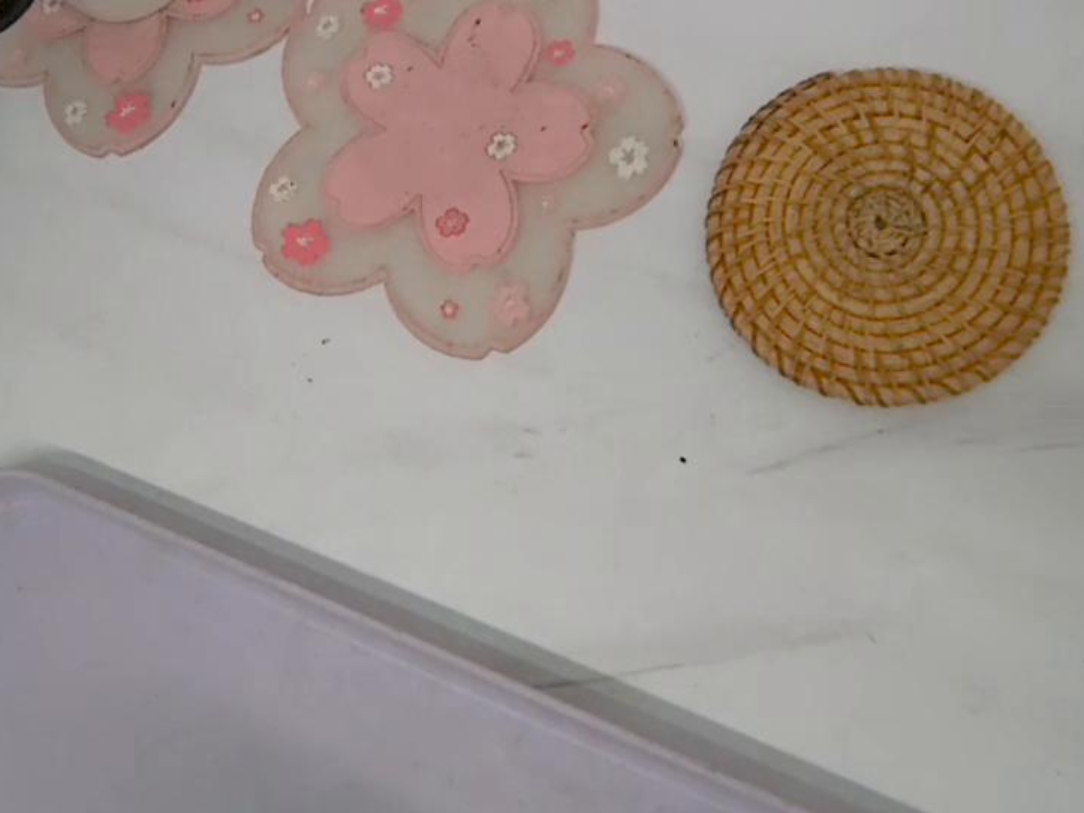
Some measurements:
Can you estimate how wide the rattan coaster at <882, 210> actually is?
107 mm, roughly.

